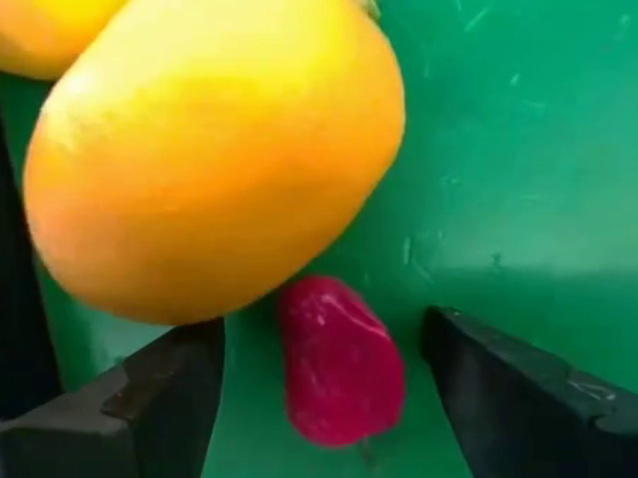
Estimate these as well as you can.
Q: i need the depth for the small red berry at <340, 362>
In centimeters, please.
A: Around 8.9 centimeters
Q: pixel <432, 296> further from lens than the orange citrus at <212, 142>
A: Yep
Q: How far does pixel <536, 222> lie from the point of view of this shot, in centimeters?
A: Around 10.7 centimeters
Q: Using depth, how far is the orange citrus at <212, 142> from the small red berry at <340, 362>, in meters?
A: Around 0.051 meters
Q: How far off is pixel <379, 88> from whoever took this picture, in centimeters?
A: Around 7.0 centimeters
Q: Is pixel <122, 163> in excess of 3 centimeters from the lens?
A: Yep
